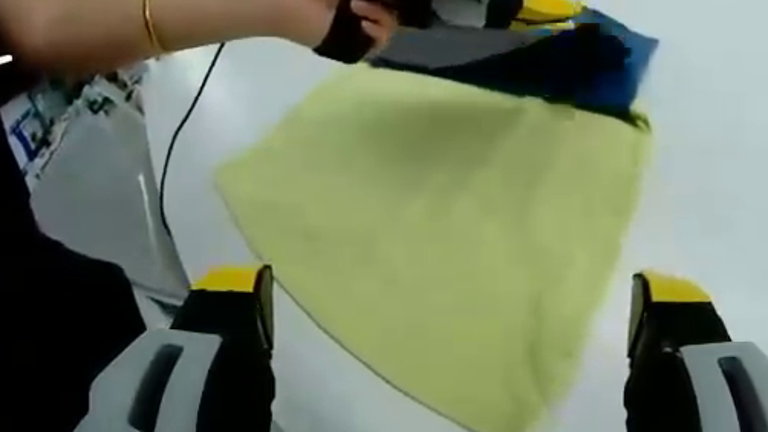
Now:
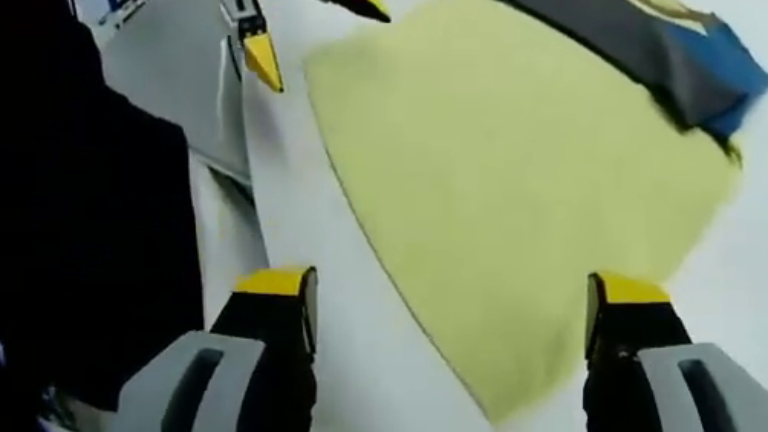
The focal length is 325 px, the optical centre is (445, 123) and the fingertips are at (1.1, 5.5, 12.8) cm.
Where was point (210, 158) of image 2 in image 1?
[155, 291]
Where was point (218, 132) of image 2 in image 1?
[156, 264]
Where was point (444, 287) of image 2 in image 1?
[408, 349]
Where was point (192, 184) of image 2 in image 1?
[145, 319]
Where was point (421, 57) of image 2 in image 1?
[320, 143]
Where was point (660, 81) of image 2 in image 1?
[547, 86]
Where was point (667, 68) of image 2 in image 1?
[551, 72]
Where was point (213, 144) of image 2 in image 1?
[154, 276]
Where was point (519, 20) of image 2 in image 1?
[401, 79]
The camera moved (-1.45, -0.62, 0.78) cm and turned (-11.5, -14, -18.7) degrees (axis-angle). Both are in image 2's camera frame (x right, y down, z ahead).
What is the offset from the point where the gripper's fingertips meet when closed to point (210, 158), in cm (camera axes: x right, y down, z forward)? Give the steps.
Match in image 1: (155, 291)
Lens distortion: too large to triangulate
Depth ≈ 22.4 cm
Right of the camera ≈ -20.1 cm
Down from the camera ≈ 3.0 cm
From the fingertips = (right, down, depth) − fingertips = (-20.1, 3.0, 22.4) − (1.1, 5.5, 12.8) = (-21.2, -2.5, 9.6) cm
If I closed now, would that point be between the fingertips? no
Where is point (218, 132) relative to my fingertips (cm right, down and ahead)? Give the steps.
Match in image 1: (156, 264)
Lens distortion: too large to triangulate
Depth ≈ 25.6 cm
Right of the camera ≈ -21.8 cm
Down from the camera ≈ 0.9 cm
From the fingertips = (right, down, depth) − fingertips = (-21.8, 0.9, 25.6) − (1.1, 5.5, 12.8) = (-22.9, -4.6, 12.8) cm
If I closed now, would that point be between the fingertips? no
